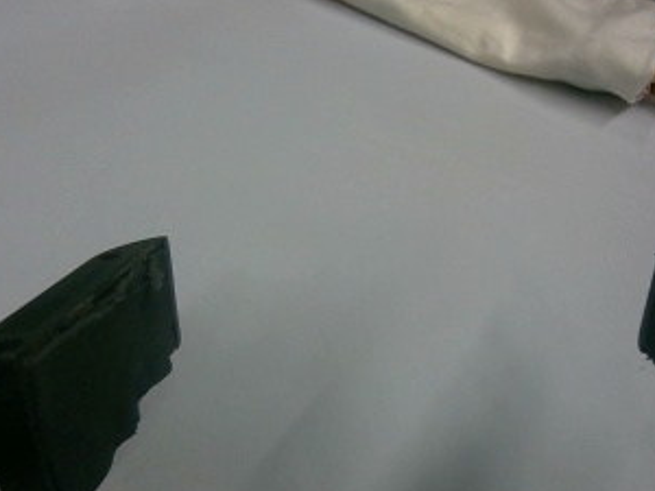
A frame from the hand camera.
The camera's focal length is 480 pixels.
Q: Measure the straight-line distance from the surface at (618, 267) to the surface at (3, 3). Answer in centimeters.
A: approximately 34.3 cm
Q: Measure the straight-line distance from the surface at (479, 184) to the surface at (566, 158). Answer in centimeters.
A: approximately 4.9 cm
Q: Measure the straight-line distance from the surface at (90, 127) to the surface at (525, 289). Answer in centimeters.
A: approximately 18.8 cm
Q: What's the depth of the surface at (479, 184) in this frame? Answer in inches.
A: approximately 7.5 in
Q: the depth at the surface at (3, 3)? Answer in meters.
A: approximately 0.280 m
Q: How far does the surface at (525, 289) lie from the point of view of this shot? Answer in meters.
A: approximately 0.159 m
